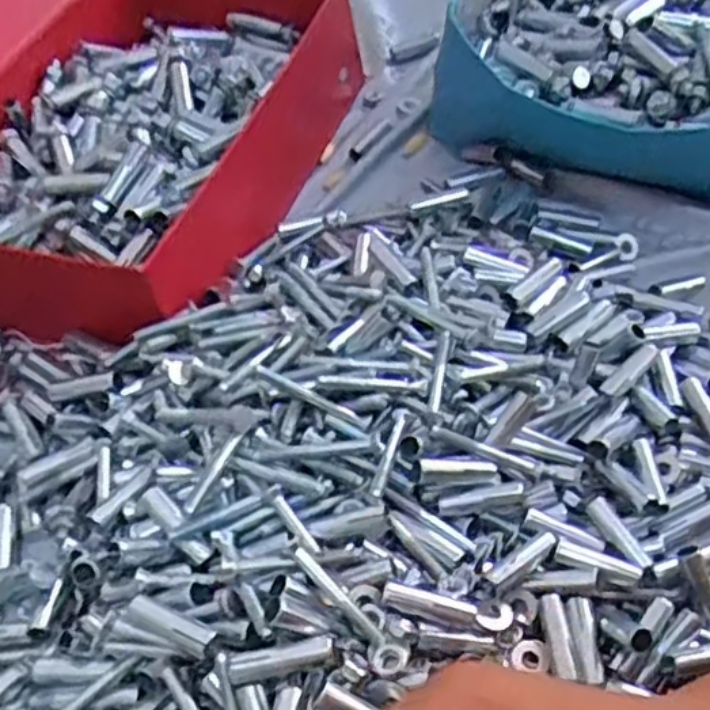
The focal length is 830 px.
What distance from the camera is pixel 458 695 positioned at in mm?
228

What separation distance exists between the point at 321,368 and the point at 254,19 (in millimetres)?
360

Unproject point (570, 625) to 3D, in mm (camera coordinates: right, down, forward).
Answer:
(91, 114, 332)

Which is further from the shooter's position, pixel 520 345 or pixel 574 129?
pixel 574 129

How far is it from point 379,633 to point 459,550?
60 mm

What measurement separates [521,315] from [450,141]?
22.0cm

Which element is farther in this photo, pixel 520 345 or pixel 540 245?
pixel 540 245

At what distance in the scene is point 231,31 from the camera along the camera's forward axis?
66.9 cm

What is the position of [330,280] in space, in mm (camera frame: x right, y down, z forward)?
(-11, -40, 481)

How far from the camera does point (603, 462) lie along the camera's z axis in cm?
39.0

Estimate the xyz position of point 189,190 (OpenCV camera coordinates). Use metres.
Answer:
(-0.091, -0.090, 0.514)

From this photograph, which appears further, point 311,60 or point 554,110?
point 311,60

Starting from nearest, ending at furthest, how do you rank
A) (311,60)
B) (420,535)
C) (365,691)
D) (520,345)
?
(365,691), (420,535), (520,345), (311,60)

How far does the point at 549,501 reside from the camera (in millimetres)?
376

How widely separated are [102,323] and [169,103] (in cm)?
15.6

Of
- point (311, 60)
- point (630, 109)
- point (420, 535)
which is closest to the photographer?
point (420, 535)

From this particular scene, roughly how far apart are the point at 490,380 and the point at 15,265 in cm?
25.9

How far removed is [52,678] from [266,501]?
0.115 m

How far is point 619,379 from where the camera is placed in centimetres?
41.3

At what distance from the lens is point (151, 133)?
21.71 inches

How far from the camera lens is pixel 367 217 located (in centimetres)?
55.6

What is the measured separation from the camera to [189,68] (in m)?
0.582

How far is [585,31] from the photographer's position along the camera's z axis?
527 mm
